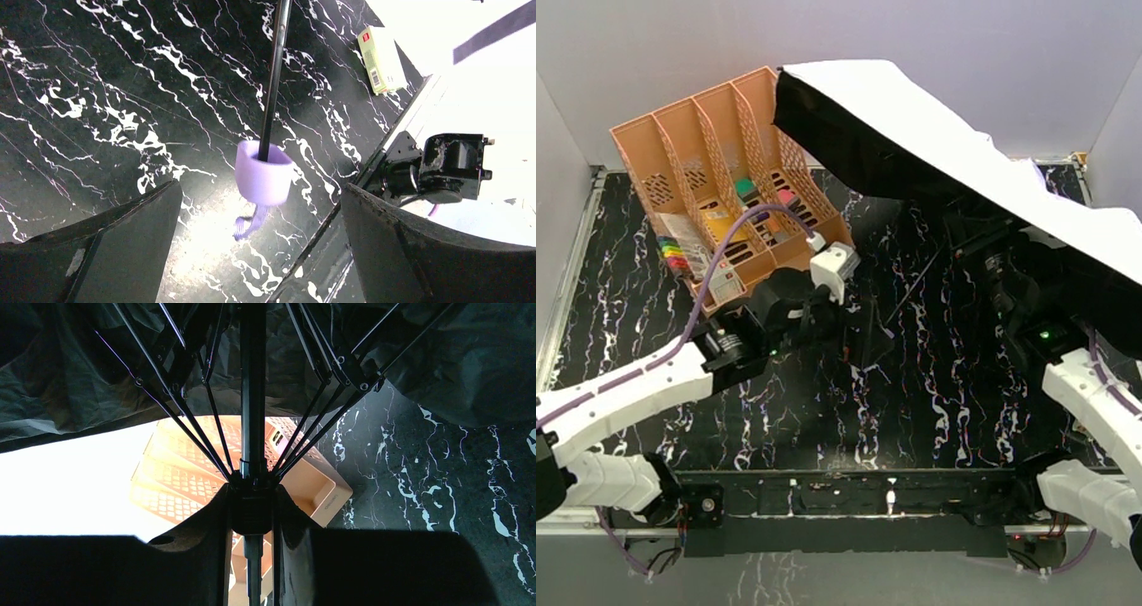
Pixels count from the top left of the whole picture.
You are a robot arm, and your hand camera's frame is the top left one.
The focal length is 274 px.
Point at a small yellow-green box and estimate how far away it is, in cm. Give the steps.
Position in the image: (381, 58)
Endpoints: (371, 26), (390, 92)
Span in the image = √((390 − 371)² + (92 − 26)²) = 69 px
Real span ≈ 12.0 cm
Depth = focal length × real span / span in the image = 274 × 12.0 / 69 = 47.7 cm
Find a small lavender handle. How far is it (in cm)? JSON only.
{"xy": [263, 171], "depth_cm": 13.7}
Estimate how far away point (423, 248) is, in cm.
7.2
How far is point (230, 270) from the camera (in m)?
0.328
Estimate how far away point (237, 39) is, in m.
0.395
